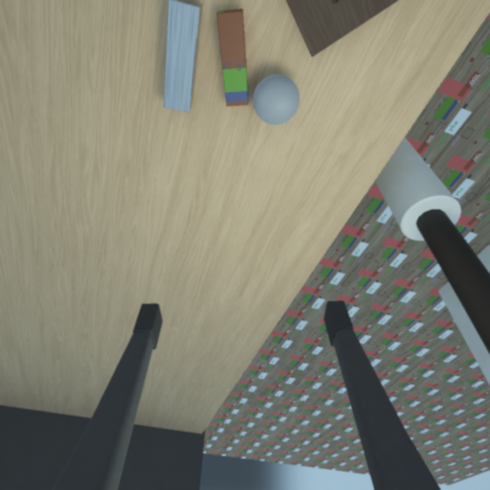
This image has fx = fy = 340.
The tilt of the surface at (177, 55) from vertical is 90°.
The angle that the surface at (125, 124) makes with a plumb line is 90°.
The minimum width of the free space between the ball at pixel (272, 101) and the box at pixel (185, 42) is 0.07 meters.
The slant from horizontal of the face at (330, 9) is 0°.
